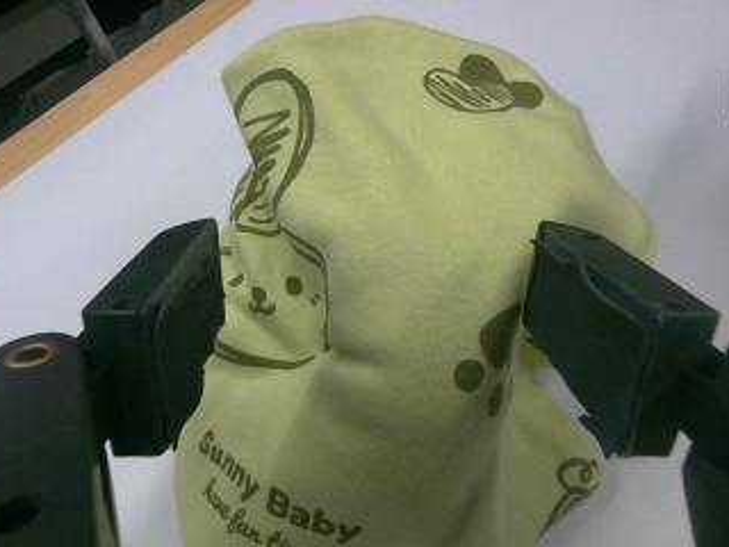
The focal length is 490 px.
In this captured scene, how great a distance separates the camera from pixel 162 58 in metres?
0.411

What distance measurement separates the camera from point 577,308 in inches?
3.31

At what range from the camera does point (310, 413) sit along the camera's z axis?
11.3 cm

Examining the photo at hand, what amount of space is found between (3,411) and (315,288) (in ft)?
0.264

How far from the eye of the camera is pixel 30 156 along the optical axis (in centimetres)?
34.9

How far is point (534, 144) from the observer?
0.124m

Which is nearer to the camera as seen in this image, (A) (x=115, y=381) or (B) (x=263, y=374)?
(A) (x=115, y=381)

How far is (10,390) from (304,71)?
9.9 cm

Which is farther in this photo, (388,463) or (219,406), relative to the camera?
(219,406)

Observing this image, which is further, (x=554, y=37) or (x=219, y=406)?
(x=554, y=37)

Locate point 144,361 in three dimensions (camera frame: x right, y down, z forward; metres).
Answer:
(-0.033, 0.013, 0.073)

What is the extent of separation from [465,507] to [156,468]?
0.114 meters

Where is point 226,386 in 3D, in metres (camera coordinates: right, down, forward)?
(-0.038, 0.031, 0.136)

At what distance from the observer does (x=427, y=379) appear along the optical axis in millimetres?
102

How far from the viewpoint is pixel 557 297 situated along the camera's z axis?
89 mm

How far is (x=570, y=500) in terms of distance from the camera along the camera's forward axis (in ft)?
0.447

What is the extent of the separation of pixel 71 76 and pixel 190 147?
5.536ft

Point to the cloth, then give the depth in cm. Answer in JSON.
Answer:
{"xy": [395, 229], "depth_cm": 11.0}
